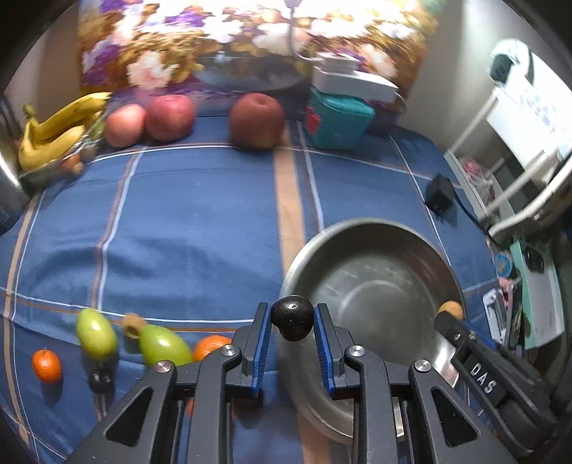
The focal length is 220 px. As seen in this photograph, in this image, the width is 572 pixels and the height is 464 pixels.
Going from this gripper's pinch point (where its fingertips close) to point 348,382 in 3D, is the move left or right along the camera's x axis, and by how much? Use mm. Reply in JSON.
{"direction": "right", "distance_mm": 20}

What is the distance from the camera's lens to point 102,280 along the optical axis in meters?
0.161

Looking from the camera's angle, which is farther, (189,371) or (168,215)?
(168,215)

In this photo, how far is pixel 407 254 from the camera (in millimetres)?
232

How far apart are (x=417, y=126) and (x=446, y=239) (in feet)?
1.058

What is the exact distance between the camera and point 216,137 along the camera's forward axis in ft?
0.871

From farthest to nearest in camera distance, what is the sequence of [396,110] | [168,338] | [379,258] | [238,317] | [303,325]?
[396,110], [379,258], [238,317], [168,338], [303,325]

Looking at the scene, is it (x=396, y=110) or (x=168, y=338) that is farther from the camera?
(x=396, y=110)

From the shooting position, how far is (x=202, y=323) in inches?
6.70

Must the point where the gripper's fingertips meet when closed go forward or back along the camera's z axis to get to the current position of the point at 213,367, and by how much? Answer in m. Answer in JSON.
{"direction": "back", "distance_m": 0.065}

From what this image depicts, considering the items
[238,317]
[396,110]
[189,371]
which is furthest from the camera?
[396,110]

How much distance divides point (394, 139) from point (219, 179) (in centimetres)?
35.6

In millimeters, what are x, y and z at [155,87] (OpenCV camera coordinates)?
(-206, -251, 218)

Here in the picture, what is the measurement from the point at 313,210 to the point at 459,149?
0.520 meters

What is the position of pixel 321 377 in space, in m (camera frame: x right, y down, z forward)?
(0.028, 0.112, 0.171)

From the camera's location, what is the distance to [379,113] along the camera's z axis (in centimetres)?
31.3

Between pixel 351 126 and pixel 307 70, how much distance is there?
0.376 feet

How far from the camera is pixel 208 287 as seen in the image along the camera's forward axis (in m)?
0.183

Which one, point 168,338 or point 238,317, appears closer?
point 168,338

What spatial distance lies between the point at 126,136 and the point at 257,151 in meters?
0.196

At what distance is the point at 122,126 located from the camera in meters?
0.199

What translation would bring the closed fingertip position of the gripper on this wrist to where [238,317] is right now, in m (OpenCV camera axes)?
(-0.043, 0.022, 0.048)

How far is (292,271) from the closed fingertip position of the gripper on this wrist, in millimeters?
49

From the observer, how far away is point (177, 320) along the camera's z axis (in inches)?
6.56

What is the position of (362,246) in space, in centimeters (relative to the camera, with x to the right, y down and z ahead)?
(7.8, -0.5, 22.4)

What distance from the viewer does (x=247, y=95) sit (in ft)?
0.731

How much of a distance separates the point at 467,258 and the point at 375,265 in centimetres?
20.3
